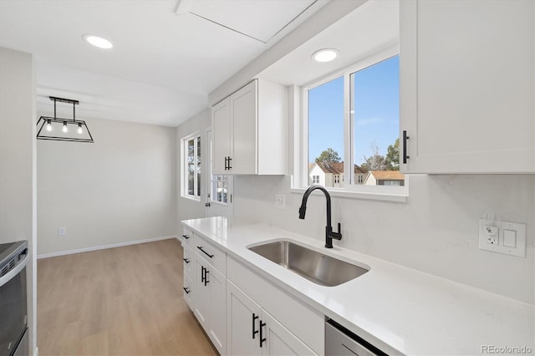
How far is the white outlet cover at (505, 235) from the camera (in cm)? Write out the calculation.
Opposite edges: (478, 238), (526, 238)
Actual span ≈ 18.5 cm
Span in the image = 526 − 478 = 48 px
Focal length ≈ 230 px
Depth = focal length × actual span ÷ span in the image = 230 × 18.5 ÷ 48 = 88.6 cm
